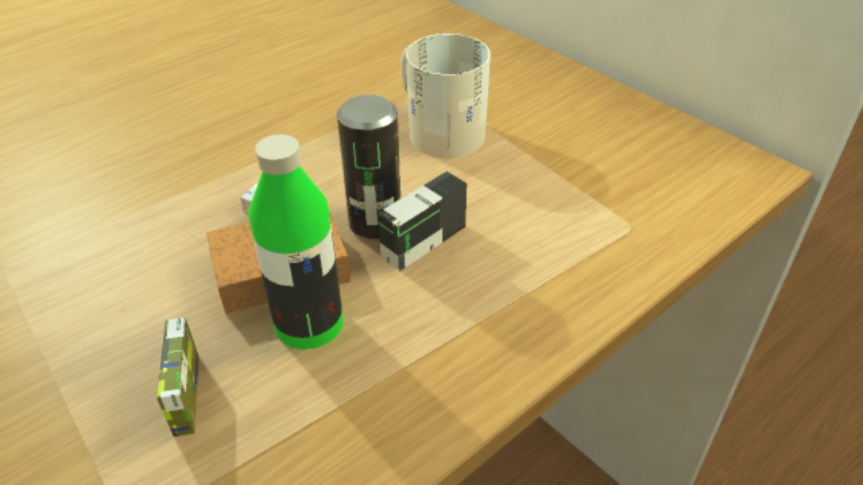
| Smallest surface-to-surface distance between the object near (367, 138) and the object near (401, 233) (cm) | 1.3 |
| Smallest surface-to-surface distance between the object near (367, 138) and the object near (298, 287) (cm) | 8.2 |
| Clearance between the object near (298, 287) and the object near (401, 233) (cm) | 6.8 |
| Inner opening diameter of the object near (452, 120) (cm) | 8.6 |
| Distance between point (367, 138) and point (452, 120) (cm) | 17.1 |
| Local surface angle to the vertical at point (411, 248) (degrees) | 0 |
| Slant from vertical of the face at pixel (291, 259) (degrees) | 0 |
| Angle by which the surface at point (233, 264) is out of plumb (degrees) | 90 |
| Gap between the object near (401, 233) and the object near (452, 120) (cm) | 9.5 |
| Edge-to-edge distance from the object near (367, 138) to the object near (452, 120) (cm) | 9.9 |
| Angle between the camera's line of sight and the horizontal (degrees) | 43 |
